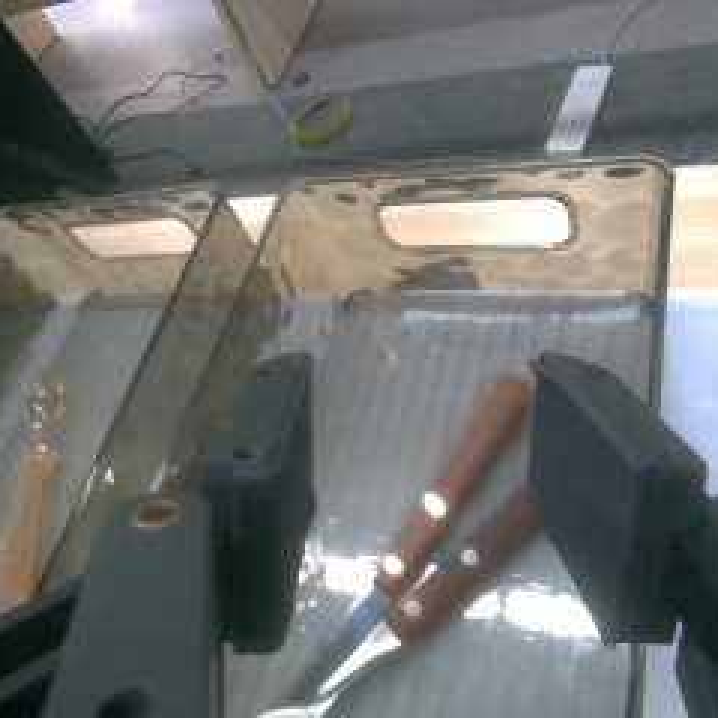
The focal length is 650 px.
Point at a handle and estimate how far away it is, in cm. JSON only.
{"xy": [504, 408], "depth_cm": 26.9}
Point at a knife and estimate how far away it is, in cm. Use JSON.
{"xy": [414, 614], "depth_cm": 24.0}
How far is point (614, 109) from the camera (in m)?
1.282
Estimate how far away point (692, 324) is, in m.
0.271
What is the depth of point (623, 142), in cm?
123.2
